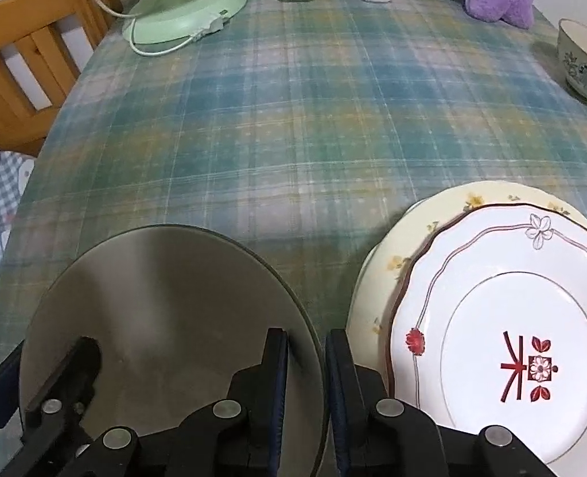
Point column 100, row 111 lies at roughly 303 mm from the camera.
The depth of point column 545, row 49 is 346 mm.
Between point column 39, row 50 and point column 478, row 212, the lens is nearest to point column 478, row 212.
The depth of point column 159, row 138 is 276 mm.
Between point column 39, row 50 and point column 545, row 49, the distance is 839 mm.
